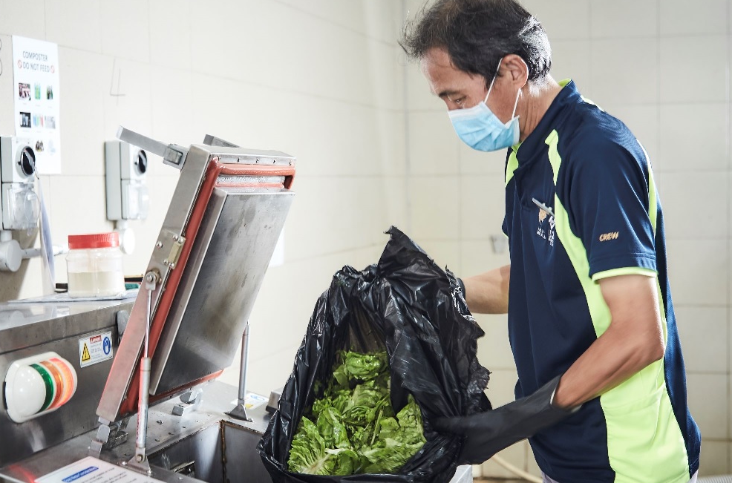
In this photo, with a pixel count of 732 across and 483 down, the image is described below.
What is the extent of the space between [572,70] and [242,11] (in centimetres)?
192

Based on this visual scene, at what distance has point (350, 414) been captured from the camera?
1.40 metres

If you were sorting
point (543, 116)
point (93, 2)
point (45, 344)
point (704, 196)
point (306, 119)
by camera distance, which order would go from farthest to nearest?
point (704, 196) > point (306, 119) > point (93, 2) > point (543, 116) > point (45, 344)

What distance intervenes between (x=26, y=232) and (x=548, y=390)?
1196mm

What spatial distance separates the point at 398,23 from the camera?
4.20 m

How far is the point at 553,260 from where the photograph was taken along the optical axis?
4.73 feet

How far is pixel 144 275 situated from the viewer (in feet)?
4.12

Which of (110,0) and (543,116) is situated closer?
(543,116)

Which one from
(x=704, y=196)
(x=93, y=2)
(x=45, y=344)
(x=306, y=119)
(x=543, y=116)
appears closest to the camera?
(x=45, y=344)

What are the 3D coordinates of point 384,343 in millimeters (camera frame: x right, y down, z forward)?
(32, 184, 1483)

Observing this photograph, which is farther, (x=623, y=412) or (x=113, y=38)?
(x=113, y=38)

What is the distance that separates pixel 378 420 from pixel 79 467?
488 millimetres

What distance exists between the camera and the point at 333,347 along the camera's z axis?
4.85 feet

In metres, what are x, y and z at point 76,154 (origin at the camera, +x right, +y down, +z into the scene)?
(-0.71, -0.21, 2.01)

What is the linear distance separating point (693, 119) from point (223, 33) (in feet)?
7.93

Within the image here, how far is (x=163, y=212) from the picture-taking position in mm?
2370

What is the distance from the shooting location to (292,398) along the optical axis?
140cm

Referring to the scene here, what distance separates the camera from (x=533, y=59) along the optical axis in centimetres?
155

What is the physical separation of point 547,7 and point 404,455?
320cm

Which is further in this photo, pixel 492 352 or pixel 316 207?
pixel 492 352

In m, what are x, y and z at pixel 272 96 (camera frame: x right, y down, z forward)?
(-0.33, -0.52, 2.94)

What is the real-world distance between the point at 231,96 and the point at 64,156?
0.80 meters

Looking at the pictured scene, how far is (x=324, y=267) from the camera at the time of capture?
11.0 feet
